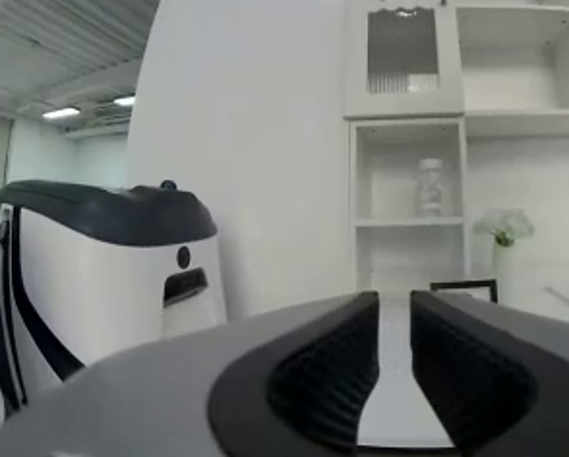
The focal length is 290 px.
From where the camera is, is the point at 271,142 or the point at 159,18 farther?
the point at 159,18

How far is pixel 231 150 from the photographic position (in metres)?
1.135

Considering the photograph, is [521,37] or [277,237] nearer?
[521,37]

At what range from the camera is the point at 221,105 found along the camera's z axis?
1151mm

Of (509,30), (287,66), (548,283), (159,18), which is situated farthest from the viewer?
(159,18)

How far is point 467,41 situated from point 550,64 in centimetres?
32.2

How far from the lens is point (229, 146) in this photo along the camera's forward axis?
1.139m

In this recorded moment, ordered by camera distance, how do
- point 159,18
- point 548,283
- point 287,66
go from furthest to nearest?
1. point 159,18
2. point 287,66
3. point 548,283

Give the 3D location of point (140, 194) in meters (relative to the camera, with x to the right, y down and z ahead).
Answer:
(-0.341, -0.066, 0.716)

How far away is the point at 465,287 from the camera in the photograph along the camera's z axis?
57.3 cm

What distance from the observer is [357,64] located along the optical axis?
642 mm

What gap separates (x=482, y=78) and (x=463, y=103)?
340mm

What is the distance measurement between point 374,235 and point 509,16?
795 mm

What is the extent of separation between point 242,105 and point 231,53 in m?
0.259

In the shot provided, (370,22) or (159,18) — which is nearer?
(370,22)

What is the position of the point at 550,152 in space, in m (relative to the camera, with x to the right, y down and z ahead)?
(0.808, -0.203, 0.626)

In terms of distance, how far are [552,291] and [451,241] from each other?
1.143ft

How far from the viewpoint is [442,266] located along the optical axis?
2.699 ft

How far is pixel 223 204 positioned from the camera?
3.819 feet

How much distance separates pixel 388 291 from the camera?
35.51 inches

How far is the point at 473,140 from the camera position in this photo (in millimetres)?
739

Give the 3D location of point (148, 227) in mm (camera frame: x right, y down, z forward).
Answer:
(-306, 6, 693)

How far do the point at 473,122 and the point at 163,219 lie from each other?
2.616 ft
